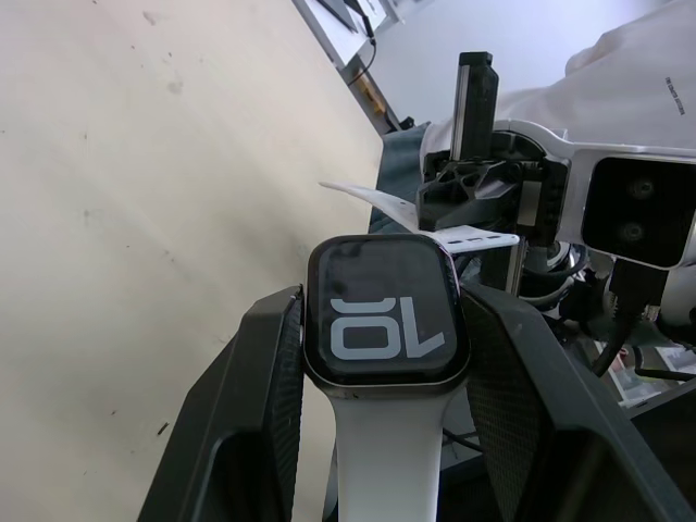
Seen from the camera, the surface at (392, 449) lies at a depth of 9.1 cm.
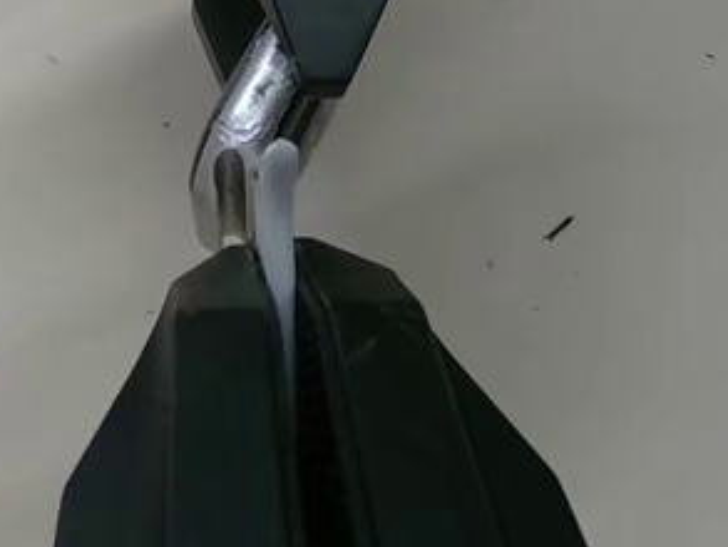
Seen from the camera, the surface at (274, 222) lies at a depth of 8.7 cm.
